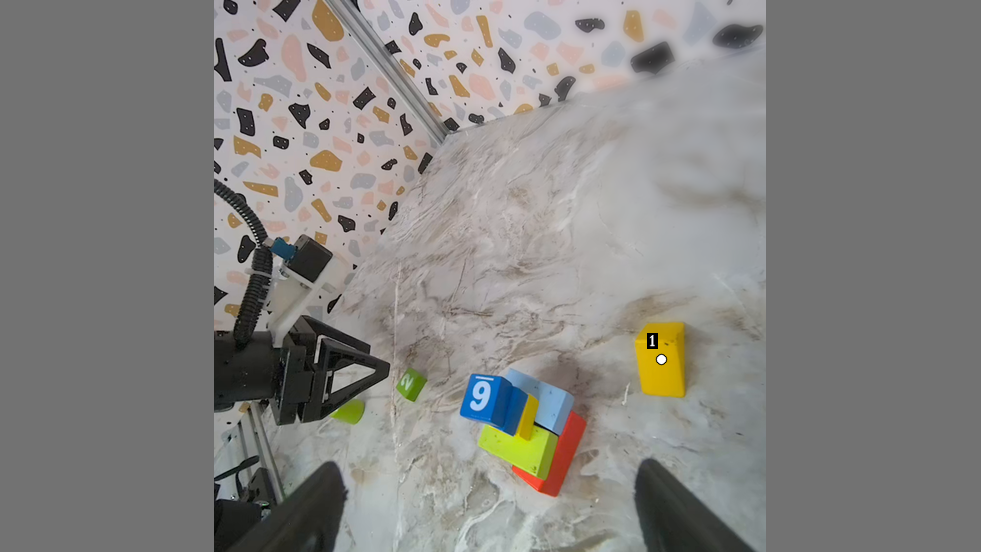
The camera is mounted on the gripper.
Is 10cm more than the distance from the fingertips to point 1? No.
